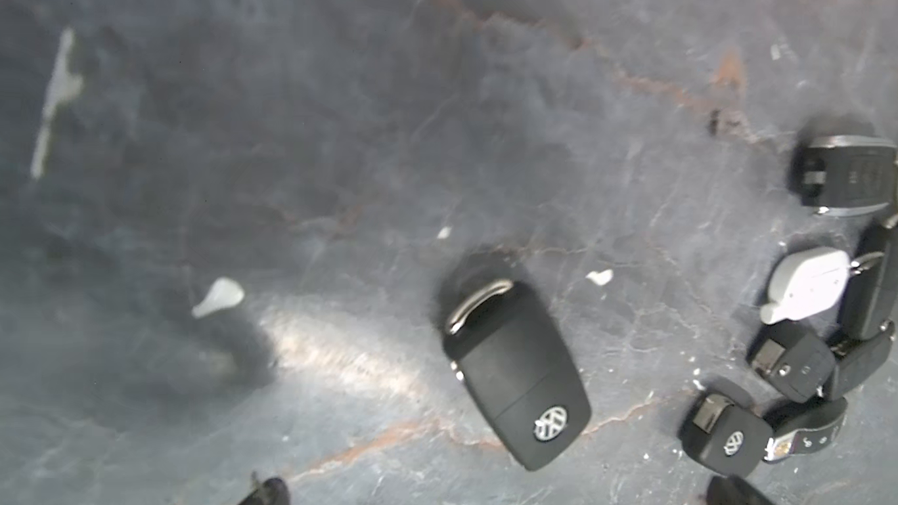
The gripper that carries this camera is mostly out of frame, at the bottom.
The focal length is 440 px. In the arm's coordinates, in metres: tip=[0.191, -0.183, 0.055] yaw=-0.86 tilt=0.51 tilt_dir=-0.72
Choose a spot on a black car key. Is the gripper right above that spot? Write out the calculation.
Black car key: pixel (506, 349)
Spot straight below the gripper: (421, 366)
Error right in the image ≈ 0.020 m
Error up in the image ≈ 0.008 m
Image right, in the arm's axes = (cos(yaw), sin(yaw)) = (cos(-0.86), sin(-0.86)) = (0.652, -0.758)
Image up, in the arm's axes = (-sin(yaw), cos(yaw)) = (0.758, 0.652)
Move = error right · image right + error up · image up = 0.020 · (0.652, -0.758) + 0.008 · (0.758, 0.652) = (0.019, -0.010) m
Goal = tip + move = (0.191, -0.183) + (0.019, -0.010) = (0.210, -0.193) m
Length of the move = √(0.019² + (-0.010)²) = 0.021 m
Lined up (within 0.02 m)? 0.021 ≥ 0.02, so no
